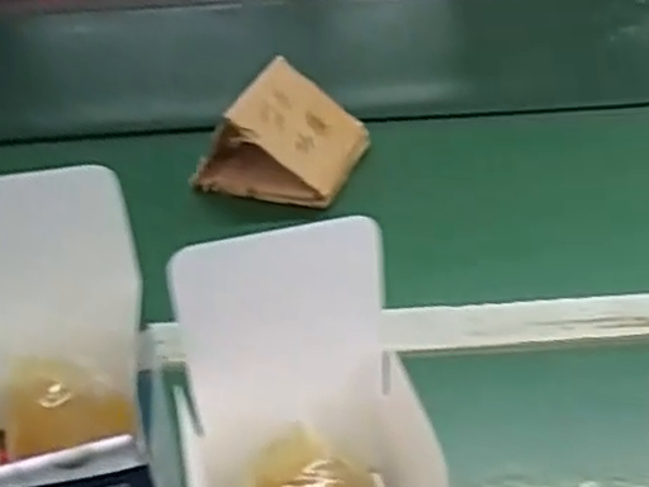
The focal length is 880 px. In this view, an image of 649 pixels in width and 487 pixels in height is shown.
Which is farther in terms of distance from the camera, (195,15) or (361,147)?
(195,15)

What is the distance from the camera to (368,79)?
1058 millimetres

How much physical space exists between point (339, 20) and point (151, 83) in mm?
259

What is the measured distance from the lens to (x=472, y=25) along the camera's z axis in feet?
3.557

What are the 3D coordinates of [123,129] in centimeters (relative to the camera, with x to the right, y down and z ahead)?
(-18.5, -10.5, 81.3)

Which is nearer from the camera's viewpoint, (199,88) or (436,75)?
(199,88)

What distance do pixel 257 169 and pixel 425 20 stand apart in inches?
18.36

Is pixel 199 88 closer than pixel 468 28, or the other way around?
pixel 199 88

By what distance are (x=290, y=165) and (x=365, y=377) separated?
1.004 ft

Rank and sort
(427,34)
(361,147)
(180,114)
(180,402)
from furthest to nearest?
1. (427,34)
2. (180,114)
3. (361,147)
4. (180,402)

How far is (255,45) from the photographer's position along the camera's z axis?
929mm

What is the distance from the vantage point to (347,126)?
2.334 feet

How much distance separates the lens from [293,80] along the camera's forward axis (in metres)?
0.704

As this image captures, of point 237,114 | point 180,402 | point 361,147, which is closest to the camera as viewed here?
point 180,402

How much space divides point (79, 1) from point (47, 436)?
1606mm

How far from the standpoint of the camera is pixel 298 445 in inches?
13.94

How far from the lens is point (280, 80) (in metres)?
0.694

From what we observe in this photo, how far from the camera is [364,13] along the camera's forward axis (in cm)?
103.3

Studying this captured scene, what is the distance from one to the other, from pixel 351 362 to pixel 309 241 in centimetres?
6.4

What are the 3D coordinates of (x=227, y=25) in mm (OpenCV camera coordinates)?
(-101, -227, 917)

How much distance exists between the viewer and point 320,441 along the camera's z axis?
1.171ft

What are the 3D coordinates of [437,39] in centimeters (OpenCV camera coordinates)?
(14.1, -25.3, 108.7)

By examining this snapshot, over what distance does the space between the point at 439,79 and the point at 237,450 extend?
32.07 inches
